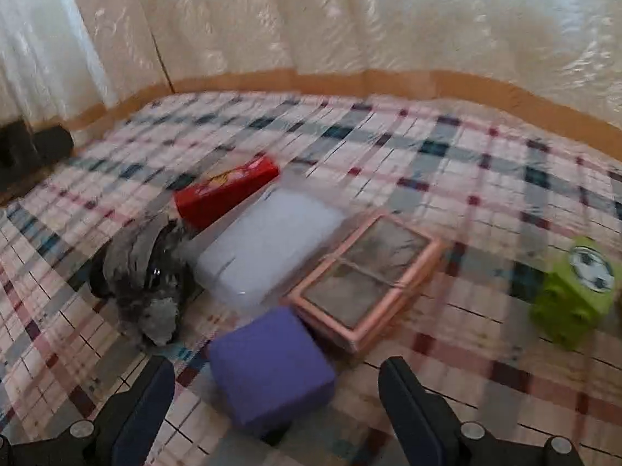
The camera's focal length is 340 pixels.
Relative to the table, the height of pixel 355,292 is 18 mm.
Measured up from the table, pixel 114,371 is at 0 mm.
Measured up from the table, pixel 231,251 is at 24 mm.
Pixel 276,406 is 19 mm above the table.
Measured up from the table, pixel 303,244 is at 21 mm.
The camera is 129 mm above the table.
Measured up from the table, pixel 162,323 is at 20 mm.
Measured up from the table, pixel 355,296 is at 17 mm.
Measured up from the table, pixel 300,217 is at 22 mm.
